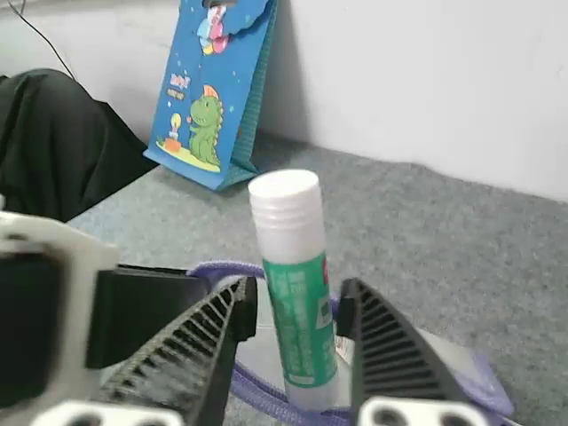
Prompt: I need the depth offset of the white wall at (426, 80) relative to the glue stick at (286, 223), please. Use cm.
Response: 32.0

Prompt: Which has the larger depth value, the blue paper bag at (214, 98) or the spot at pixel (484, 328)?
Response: blue paper bag at (214, 98)

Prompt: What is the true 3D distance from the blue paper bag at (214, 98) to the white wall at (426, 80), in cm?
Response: 27.1

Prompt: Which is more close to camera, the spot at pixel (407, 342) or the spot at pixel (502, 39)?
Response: spot at pixel (407, 342)

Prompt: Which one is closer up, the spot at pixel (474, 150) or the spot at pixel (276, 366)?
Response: spot at pixel (276, 366)

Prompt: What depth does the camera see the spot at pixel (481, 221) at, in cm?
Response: 40.8

